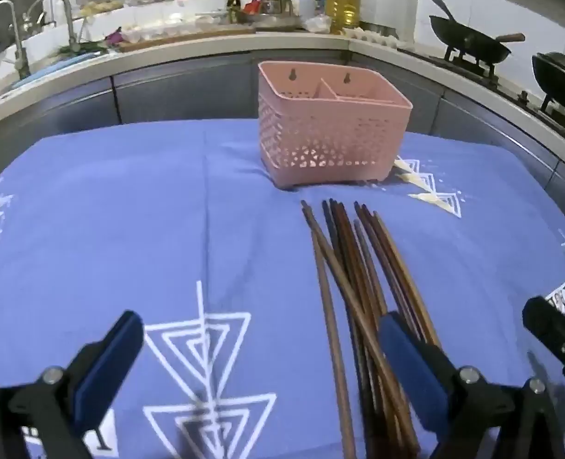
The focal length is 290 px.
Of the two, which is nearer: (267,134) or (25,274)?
(25,274)

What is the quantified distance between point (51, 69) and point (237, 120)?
2.078ft

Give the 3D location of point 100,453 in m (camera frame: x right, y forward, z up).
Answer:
(-0.113, 0.111, -0.144)

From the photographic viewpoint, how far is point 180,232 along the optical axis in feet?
0.814

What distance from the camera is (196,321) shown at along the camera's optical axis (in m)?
0.191

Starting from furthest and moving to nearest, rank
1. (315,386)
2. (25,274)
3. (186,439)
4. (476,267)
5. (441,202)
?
(441,202) > (476,267) > (25,274) > (315,386) > (186,439)

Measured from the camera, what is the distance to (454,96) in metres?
0.605

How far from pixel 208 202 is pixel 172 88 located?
50.3 cm

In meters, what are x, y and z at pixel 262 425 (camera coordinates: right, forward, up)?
(-0.010, 0.147, -0.122)

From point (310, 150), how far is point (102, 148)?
312 mm

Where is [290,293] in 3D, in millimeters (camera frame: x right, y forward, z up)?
(6, 217, -49)

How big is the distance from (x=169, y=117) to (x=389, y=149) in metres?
0.573

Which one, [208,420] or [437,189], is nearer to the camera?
[208,420]

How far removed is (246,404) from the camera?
155 mm

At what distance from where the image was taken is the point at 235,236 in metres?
0.251

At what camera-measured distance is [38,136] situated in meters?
0.463

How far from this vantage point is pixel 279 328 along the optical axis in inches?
7.71

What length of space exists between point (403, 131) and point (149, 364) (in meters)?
0.337

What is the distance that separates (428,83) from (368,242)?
66.9cm

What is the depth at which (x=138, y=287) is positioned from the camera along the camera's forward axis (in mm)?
203

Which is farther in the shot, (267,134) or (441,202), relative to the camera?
(441,202)

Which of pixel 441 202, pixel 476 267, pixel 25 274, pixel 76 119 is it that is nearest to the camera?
pixel 25 274

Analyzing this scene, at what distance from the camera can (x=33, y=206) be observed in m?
0.253
